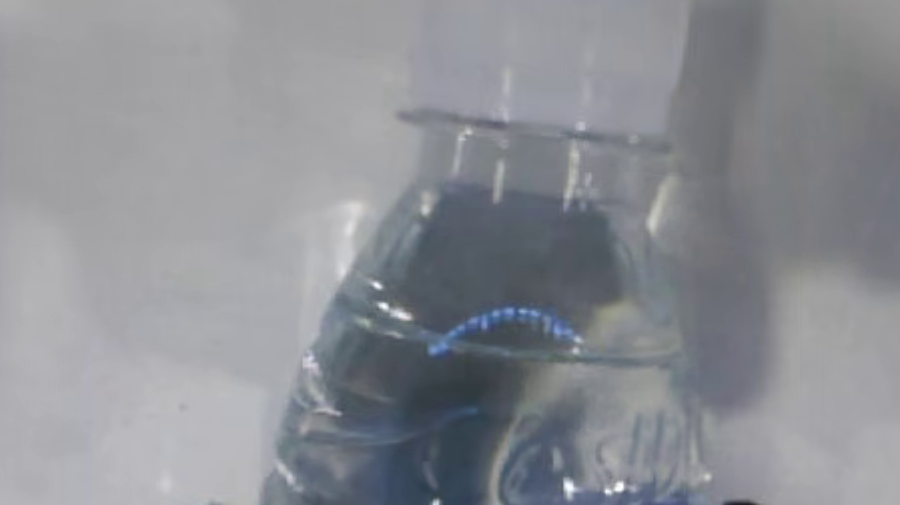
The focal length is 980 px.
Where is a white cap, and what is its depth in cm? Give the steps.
Pixel: (550, 43)
Opposite edges: (422, 25), (679, 63)
Apparent size = sqrt((679 - 422)^2 + (63 - 25)^2) = 260 px
True size: about 3.8 cm
Depth = focal length * true size / apparent size = 980 * 3.8 / 260 = 14.3 cm
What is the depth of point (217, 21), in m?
0.150
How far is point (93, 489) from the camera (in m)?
0.174
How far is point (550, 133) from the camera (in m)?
0.147
